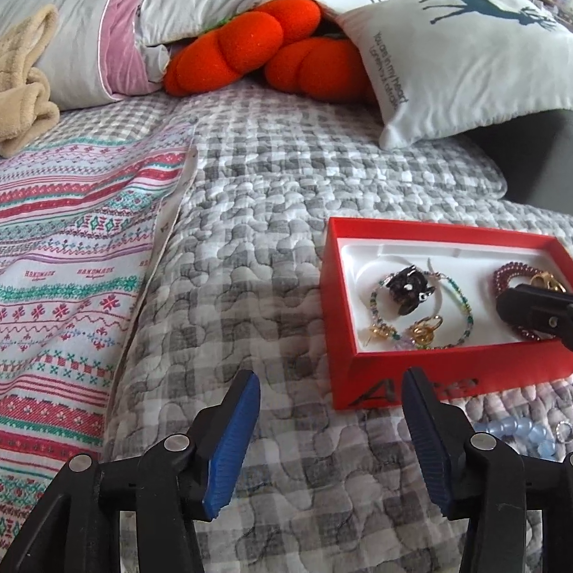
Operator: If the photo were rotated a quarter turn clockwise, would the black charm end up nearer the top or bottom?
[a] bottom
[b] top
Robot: a
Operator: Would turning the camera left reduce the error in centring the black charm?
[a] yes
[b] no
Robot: b
